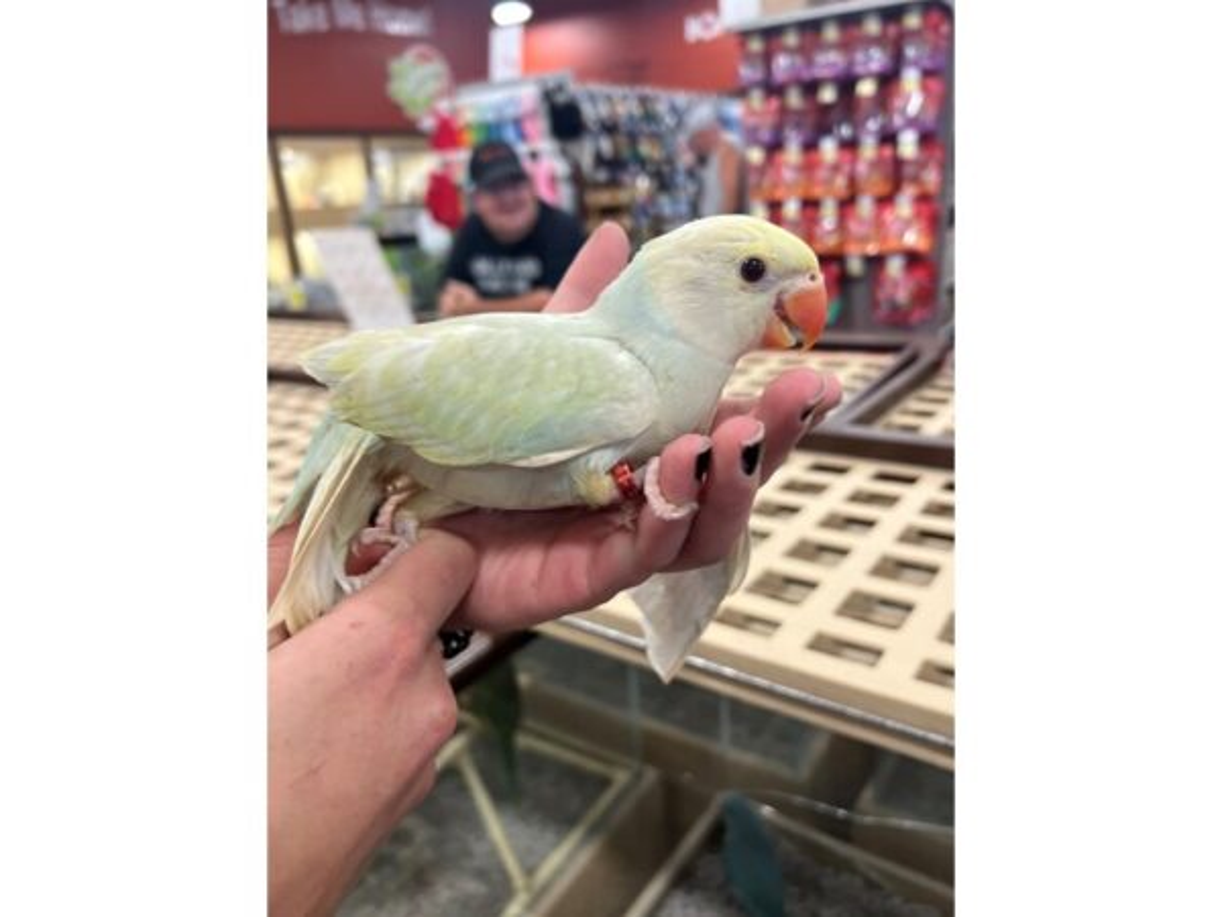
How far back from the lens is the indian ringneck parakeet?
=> The depth is 13.8 inches.
